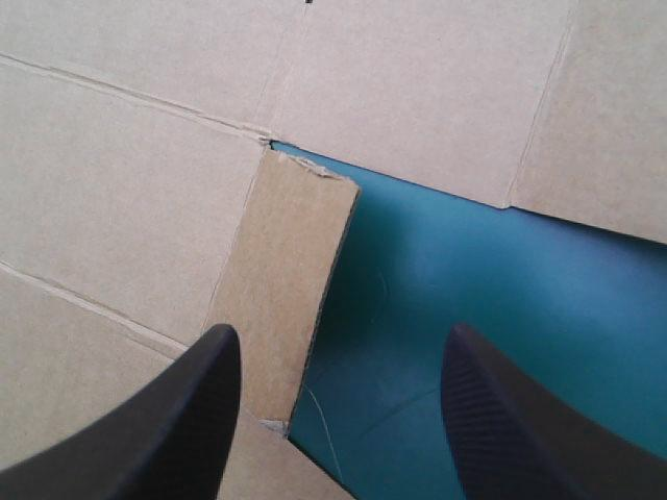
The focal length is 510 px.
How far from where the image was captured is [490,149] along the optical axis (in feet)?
0.654

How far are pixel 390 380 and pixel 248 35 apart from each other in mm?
160

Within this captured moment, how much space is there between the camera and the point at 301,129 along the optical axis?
0.725 ft

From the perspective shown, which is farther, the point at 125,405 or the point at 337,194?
the point at 337,194

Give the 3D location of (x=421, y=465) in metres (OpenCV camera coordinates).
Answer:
(0.034, 0.092, 0.200)

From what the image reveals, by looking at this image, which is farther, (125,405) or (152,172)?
(152,172)

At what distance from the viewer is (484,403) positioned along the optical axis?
9.3 cm

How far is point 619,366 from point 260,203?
0.146 metres

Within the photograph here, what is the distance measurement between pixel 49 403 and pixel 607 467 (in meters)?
0.251

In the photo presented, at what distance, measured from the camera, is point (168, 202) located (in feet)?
0.770

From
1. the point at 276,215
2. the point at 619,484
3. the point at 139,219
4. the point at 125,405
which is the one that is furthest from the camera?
the point at 139,219

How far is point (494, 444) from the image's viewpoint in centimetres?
8.8

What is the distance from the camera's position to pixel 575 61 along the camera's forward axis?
0.190m

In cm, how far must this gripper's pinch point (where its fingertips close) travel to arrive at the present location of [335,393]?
9.6

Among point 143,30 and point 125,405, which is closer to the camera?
point 125,405

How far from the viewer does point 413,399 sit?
20.2cm

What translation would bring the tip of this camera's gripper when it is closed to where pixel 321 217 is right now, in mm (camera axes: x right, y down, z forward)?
(-5, -35, 39)

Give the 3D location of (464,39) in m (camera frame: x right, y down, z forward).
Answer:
(0.052, -0.074, 0.205)

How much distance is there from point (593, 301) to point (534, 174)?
0.051 m

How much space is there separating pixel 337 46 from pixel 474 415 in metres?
0.167

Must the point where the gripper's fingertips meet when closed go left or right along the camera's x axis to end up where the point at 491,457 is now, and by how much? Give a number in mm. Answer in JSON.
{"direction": "right", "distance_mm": 26}

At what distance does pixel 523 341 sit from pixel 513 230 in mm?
41

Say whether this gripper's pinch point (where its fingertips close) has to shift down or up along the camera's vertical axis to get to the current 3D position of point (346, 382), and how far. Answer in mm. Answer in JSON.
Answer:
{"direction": "down", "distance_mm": 32}

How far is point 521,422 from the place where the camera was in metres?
0.079

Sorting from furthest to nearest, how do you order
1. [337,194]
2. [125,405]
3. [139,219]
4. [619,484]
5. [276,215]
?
1. [139,219]
2. [276,215]
3. [337,194]
4. [125,405]
5. [619,484]

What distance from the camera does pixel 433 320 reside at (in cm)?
20.2

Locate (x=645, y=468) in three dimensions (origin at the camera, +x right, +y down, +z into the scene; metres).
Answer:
(0.040, 0.031, 0.066)
